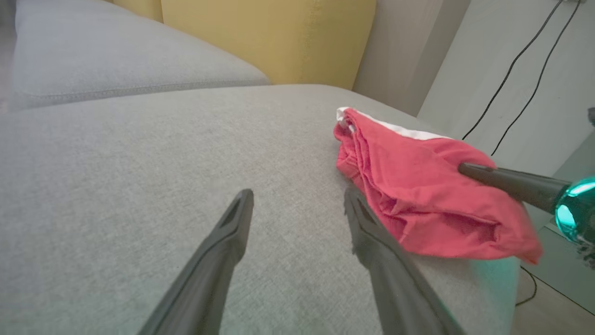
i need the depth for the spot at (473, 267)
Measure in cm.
It's roughly 19 cm from the lens.
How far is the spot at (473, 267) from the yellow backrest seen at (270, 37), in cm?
73 cm
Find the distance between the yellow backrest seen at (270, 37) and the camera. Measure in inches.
I'd say 27 in.
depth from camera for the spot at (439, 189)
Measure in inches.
The camera is 7 in from the spot at (439, 189).
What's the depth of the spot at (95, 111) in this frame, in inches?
Roughly 9 in.
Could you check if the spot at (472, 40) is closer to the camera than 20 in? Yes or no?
no
